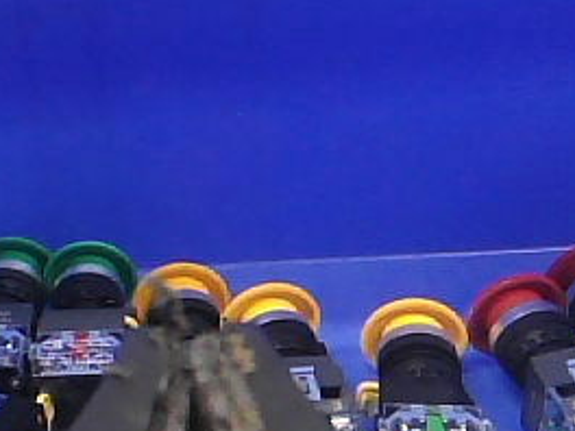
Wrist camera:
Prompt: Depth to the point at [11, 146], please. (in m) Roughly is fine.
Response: Approximately 0.44m.

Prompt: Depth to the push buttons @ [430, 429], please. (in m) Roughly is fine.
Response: Approximately 0.35m.

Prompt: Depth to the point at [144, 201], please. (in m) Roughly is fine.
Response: Approximately 0.46m.

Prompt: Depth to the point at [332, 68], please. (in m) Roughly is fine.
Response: Approximately 0.43m.

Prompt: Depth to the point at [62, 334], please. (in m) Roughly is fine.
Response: Approximately 0.39m.

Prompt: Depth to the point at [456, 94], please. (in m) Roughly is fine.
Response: Approximately 0.44m.

